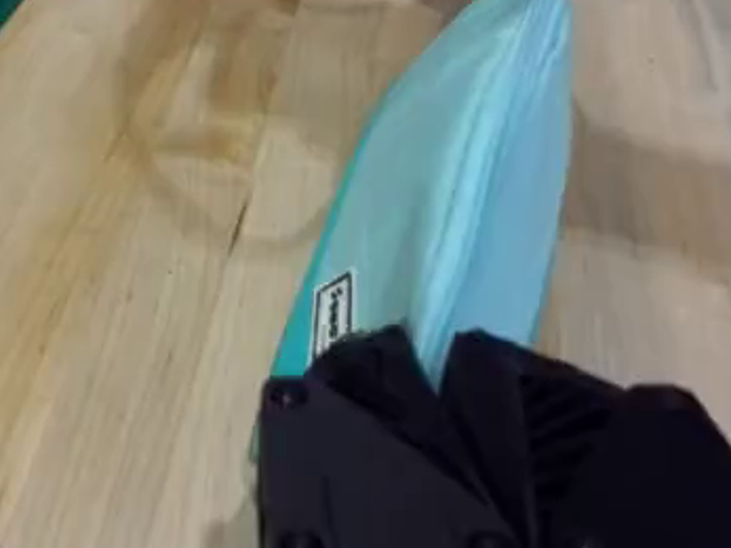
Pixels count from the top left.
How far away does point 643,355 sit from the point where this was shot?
325 millimetres

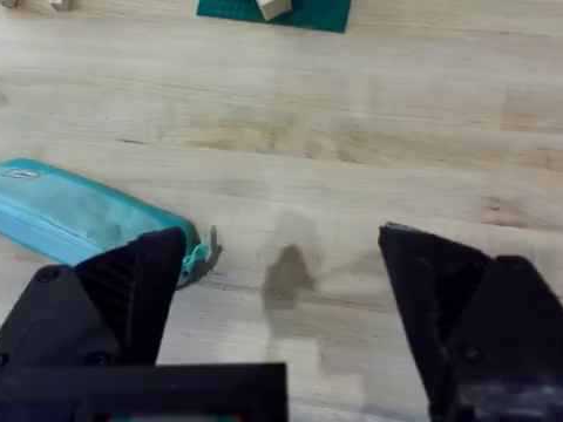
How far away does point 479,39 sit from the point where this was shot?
418 millimetres

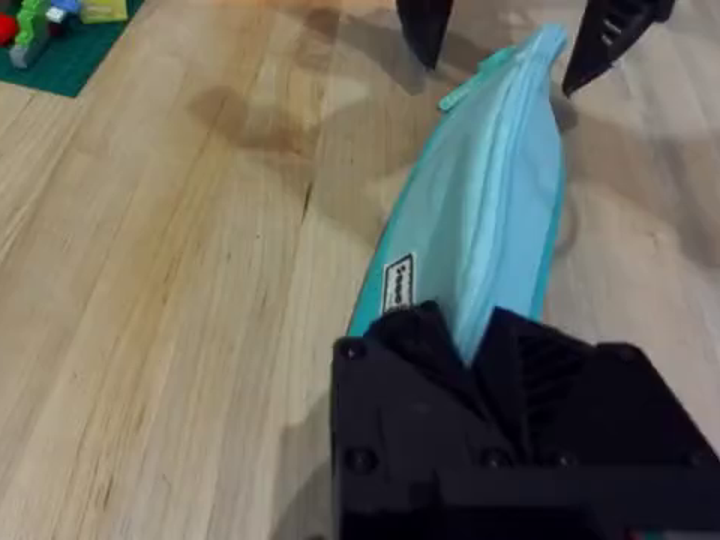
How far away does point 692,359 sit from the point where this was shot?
296 millimetres

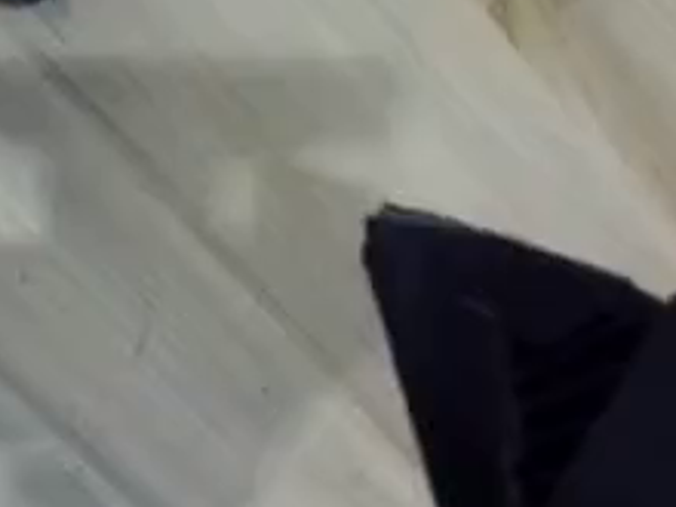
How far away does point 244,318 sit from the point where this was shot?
429 millimetres

